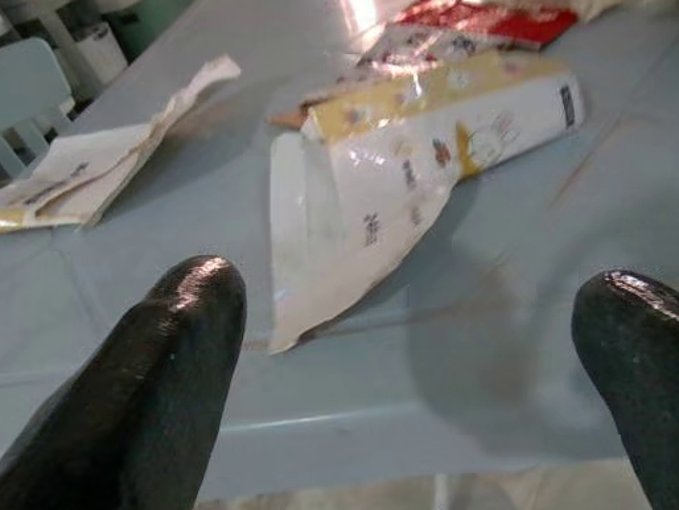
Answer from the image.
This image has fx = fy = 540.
How far off is pixel column 329, row 177 from whoever took this picture?
Maybe 22.2 centimeters.
How far is pixel column 400, row 214 from me, looking through this camera?
Around 20.1 centimeters.
Please determine how far apart pixel column 140, row 377 and pixel column 496, row 160 are.
About 17.9 centimeters.
